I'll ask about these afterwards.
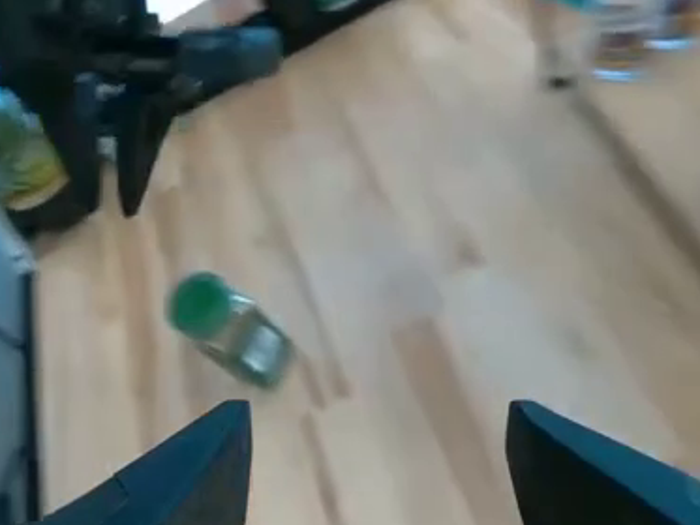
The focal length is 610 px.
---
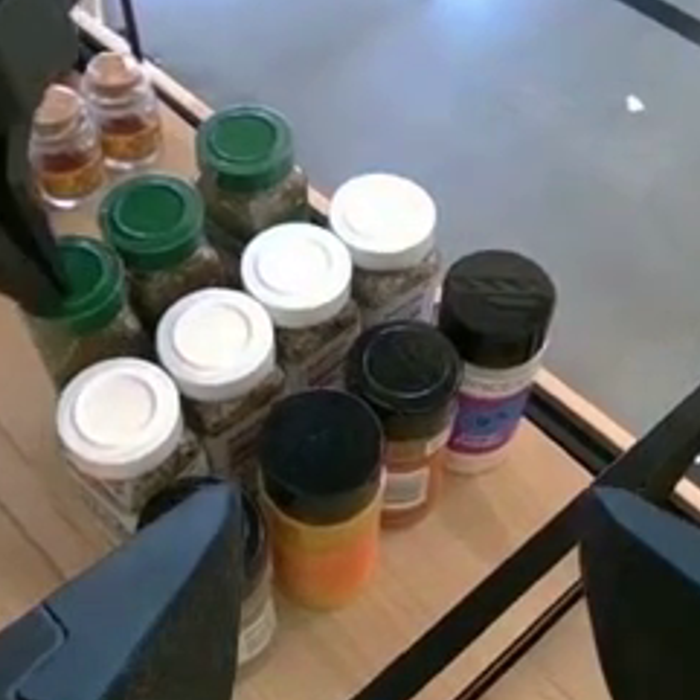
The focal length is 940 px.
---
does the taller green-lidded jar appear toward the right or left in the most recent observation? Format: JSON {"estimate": "left"}
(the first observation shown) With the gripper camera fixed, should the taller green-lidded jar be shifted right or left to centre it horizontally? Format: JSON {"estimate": "right"}
